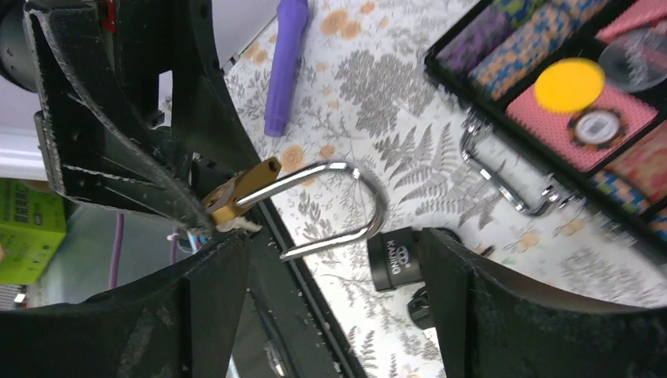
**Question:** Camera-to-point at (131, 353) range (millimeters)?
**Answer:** 64 millimetres

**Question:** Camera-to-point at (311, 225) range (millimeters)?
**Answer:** 413 millimetres

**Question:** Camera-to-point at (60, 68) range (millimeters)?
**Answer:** 146 millimetres

